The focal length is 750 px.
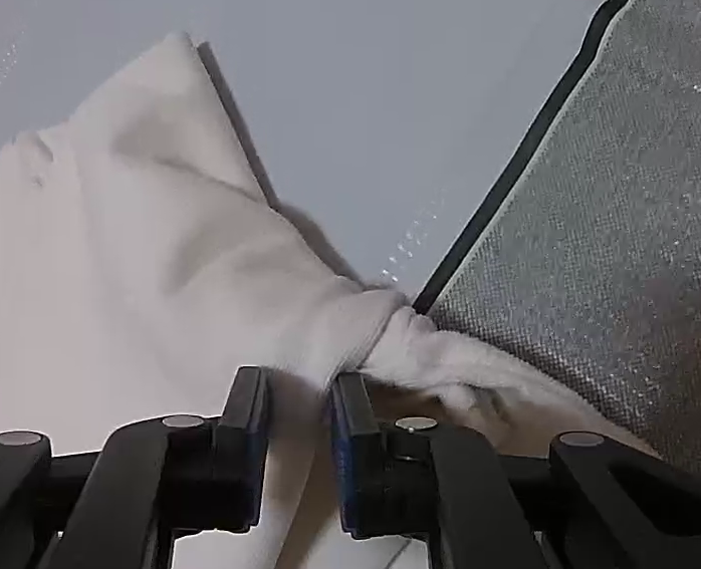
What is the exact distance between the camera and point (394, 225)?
0.693 ft

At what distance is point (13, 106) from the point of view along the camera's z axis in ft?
0.99

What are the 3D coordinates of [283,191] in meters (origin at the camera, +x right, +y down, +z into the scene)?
(-0.021, -0.029, 0.230)

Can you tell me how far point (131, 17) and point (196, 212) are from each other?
13.3cm

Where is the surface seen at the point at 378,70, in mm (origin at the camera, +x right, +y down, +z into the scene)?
(9, -65, 224)

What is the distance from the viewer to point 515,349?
190mm

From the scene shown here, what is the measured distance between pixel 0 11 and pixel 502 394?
311mm

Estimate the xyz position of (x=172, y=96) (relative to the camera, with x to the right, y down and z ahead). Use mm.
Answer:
(-59, -62, 238)

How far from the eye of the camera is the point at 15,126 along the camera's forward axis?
0.30 metres

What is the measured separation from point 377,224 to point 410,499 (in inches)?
4.96

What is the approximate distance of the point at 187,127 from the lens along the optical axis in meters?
0.23

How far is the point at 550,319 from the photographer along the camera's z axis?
0.19 meters

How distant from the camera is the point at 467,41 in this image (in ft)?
0.70

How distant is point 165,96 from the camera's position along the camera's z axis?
0.784ft

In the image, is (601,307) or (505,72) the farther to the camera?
(505,72)

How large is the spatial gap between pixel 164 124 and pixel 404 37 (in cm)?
8.0

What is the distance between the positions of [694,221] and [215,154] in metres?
0.14

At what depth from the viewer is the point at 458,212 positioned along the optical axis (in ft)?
0.67

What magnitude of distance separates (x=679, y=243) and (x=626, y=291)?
1.8cm
